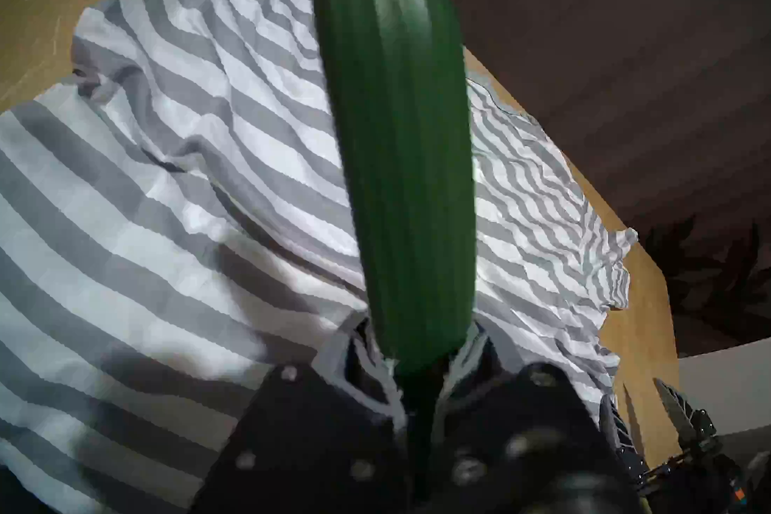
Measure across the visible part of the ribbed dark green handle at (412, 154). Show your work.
Real size ~ 2.7 cm
Edge pixels: (344, 168), (470, 144)
Size in the image = sqrt((470 - 344)**2 + (168 - 144)**2) = 128 px
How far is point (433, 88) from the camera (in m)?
0.064
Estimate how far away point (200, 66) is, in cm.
17.9
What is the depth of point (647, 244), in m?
1.274
